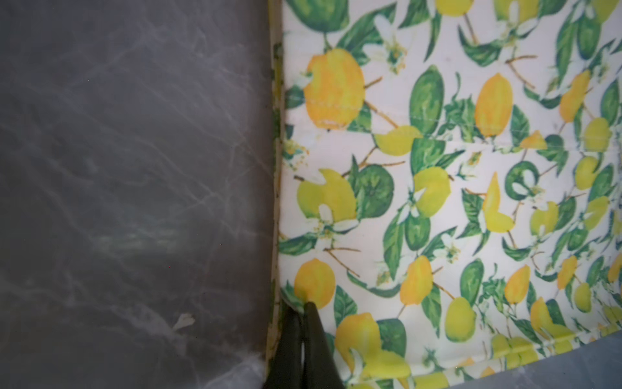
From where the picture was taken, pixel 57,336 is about 7.3 cm away.
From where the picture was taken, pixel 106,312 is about 7.7 cm away.
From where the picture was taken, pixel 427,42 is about 8.9 cm away.
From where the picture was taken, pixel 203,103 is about 7.8 cm away.
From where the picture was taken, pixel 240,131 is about 8.3 cm away.
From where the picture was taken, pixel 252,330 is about 9.5 cm away.
